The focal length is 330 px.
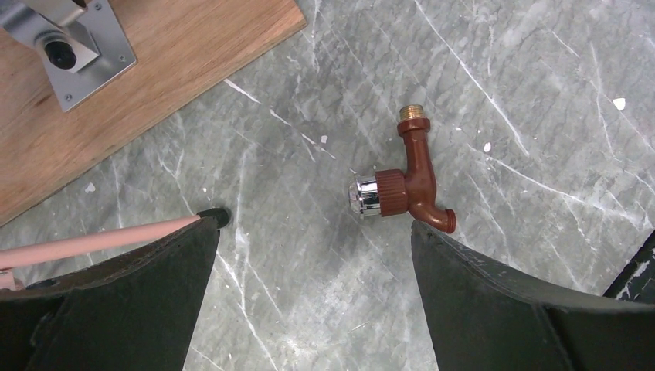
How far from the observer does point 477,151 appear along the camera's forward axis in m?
0.28

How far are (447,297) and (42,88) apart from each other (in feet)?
1.53

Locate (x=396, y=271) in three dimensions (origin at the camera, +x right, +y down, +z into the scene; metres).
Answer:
(0.060, 0.072, 0.285)

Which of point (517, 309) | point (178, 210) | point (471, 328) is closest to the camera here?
point (517, 309)

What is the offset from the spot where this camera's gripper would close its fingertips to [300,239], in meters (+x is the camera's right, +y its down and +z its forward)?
(-0.017, 0.030, 0.155)

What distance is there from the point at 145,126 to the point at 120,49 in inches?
3.58

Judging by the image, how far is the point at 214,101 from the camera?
1.115 ft

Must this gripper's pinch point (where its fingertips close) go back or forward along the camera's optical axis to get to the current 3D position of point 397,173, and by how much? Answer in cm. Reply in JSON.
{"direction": "forward", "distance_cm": 11.4}

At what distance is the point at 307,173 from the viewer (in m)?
0.31

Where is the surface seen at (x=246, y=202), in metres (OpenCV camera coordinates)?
(-0.076, 0.014, 0.319)

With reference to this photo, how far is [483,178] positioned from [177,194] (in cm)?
28.9

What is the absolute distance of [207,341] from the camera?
12.18 inches

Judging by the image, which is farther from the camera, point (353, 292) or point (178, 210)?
point (178, 210)

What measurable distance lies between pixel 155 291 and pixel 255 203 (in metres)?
0.22

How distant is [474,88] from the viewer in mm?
291

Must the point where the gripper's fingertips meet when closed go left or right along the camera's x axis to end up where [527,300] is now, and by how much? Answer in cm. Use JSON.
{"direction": "right", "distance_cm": 4.6}

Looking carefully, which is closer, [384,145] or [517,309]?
[517,309]

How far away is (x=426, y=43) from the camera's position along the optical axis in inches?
11.98

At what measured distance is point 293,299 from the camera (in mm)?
299

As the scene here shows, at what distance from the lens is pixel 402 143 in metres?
0.30

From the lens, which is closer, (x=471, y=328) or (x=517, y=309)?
(x=517, y=309)

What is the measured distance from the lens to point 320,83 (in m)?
0.32

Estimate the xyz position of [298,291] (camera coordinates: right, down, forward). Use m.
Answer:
(-0.025, 0.093, 0.299)

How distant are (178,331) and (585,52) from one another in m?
0.35

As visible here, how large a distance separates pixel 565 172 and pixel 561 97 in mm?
64

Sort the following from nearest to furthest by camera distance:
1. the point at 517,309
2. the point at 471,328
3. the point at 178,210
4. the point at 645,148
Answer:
the point at 517,309 < the point at 471,328 < the point at 645,148 < the point at 178,210

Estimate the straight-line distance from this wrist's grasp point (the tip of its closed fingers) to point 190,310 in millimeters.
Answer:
59
